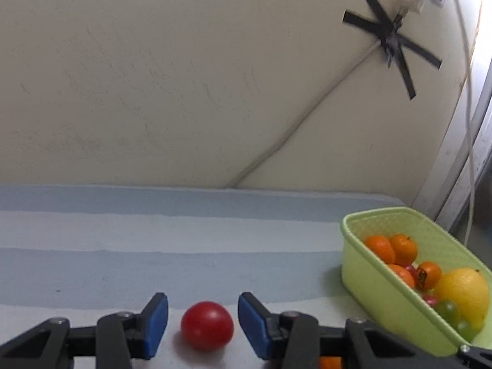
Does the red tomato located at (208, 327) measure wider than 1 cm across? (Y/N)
Y
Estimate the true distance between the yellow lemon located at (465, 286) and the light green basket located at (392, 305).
8.5 cm
